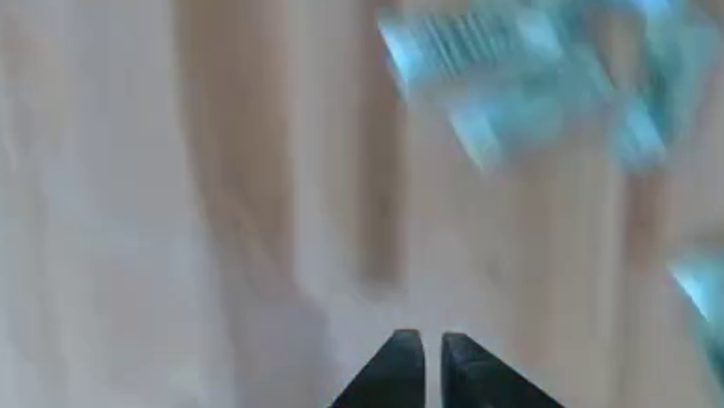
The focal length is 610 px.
What's the distance to the spot at pixel [565, 12] from the camera position, in inches? A rough figure will do. Return JSON.
Answer: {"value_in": 9}
What's the distance to the spot at pixel [401, 143] from the camera position, in inches? A rough figure will do. Return JSON.
Answer: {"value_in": 10}
What's the distance to the spot at pixel [519, 266] from the camera position, in inches? A rough figure will do. Return JSON.
Answer: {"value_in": 10}
What's the distance to the spot at pixel [642, 72] from the camera position, in inches? A rough figure will do. Return JSON.
Answer: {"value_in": 9}
What's the distance to the spot at pixel [42, 195] from the camera position, in inches? A rough figure will do. Return JSON.
Answer: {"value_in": 10}
What's the distance to the spot at pixel [573, 130] from the camera position, in inches? A rough figure will do. Return JSON.
Answer: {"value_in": 9}
Let me know the depth of the spot at pixel [700, 373]. I need it in inches. A rough figure will do. Return JSON.
Answer: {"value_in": 10}
